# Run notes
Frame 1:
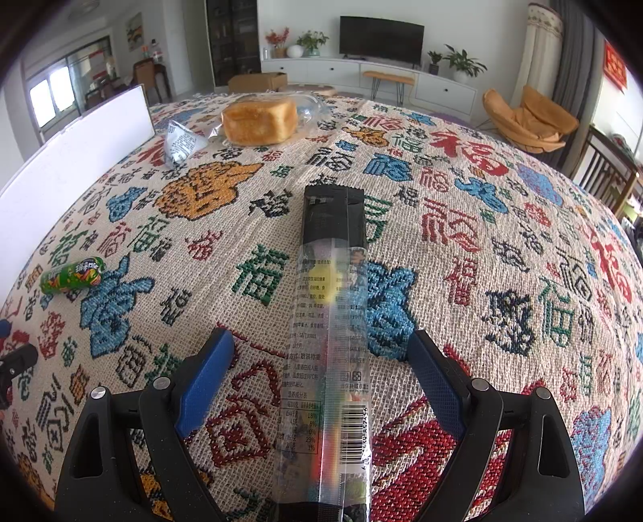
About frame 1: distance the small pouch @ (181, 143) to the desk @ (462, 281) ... 292 mm
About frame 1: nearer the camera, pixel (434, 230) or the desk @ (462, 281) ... the desk @ (462, 281)
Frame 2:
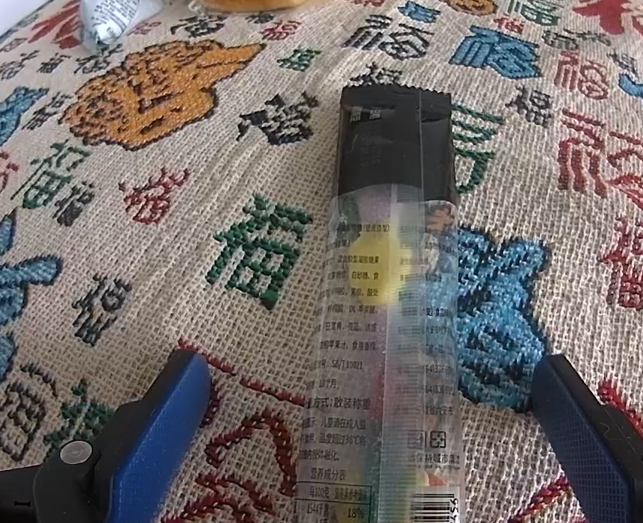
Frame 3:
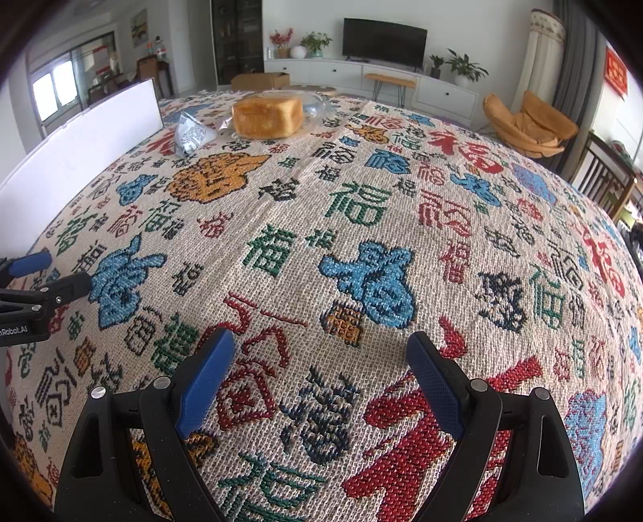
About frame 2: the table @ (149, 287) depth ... 137 mm
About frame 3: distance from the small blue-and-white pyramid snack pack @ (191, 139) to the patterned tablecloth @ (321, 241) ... 211 mm
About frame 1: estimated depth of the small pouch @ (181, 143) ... 219 mm
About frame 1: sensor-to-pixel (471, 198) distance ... 192 mm
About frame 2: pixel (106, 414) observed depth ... 114 mm
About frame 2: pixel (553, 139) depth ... 164 mm
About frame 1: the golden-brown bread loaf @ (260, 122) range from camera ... 219 mm
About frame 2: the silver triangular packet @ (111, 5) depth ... 224 mm
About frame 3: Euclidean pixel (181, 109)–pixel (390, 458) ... 614 mm
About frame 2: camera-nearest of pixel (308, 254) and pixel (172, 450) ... pixel (172, 450)
